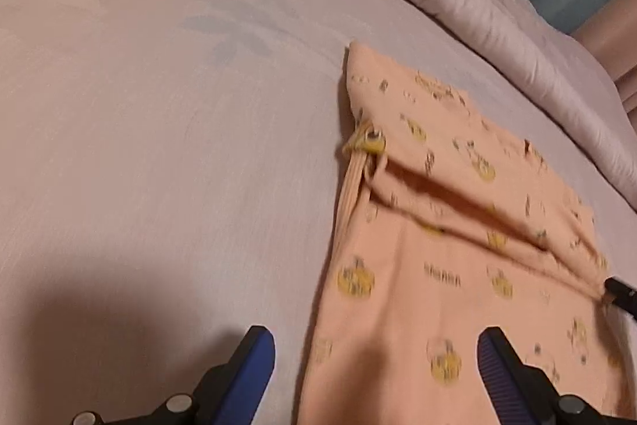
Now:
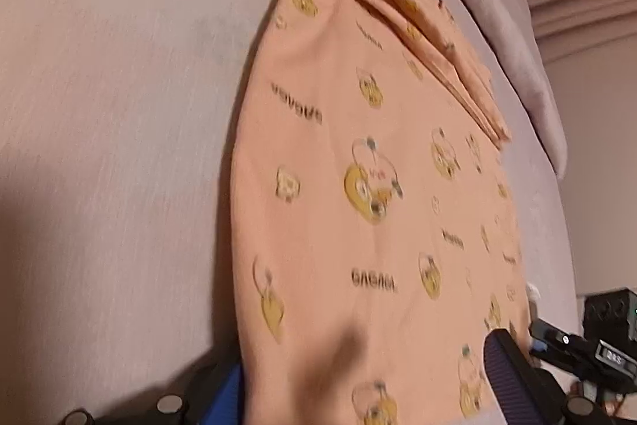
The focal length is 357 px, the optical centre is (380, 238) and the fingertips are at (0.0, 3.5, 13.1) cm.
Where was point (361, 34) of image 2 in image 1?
[432, 279]
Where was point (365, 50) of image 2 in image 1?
[439, 301]
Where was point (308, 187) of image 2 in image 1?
out of view
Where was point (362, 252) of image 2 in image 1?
out of view
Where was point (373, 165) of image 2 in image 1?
out of view
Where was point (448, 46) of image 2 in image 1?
[540, 235]
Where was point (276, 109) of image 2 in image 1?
out of view
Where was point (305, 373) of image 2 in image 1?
out of view
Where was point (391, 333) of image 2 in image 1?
out of view
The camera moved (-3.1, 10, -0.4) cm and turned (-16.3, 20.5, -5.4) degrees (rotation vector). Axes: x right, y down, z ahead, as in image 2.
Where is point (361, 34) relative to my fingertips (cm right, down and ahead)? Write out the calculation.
Match in image 1: (432, 279)
Lens distortion: too large to triangulate
Depth by eye ~ 20.5 cm
Right of the camera ~ -1.2 cm
Down from the camera ~ -13.3 cm
From the fingertips = (right, down, depth) - fingertips = (-1.2, -13.3, 20.5) - (0.0, 3.5, 13.1) = (-1.2, -16.8, 7.4) cm
Between the fingers? no
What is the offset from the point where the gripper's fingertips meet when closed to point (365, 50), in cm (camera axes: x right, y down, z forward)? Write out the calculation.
Match in image 1: (439, 301)
Lens distortion: too large to triangulate
Depth by eye ~ 20.5 cm
Right of the camera ~ -0.9 cm
Down from the camera ~ -12.0 cm
From the fingertips = (right, down, depth) - fingertips = (-0.9, -12.0, 20.5) - (0.0, 3.5, 13.1) = (-0.9, -15.5, 7.4) cm
Between the fingers? no
